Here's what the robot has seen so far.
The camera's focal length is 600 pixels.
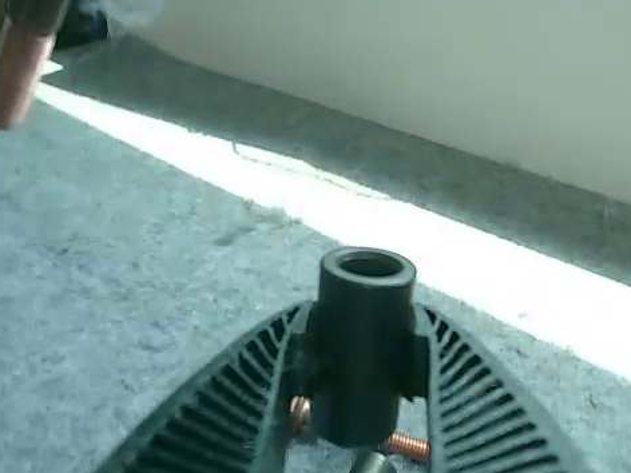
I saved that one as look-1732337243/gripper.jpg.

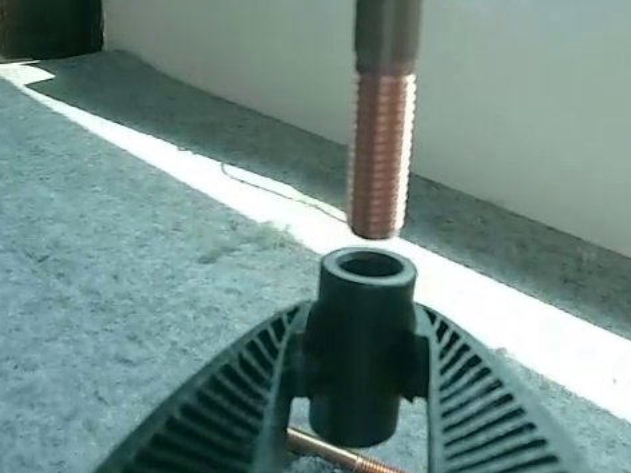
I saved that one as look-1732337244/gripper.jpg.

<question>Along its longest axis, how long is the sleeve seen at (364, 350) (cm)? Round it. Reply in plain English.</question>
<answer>I make the sleeve seen at (364, 350) about 4 cm.</answer>
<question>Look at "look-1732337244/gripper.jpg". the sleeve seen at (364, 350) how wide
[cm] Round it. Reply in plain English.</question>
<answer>That'd be about 2 cm.</answer>
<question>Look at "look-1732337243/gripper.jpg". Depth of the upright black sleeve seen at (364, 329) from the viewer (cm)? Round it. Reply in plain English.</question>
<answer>That's 11 cm.</answer>
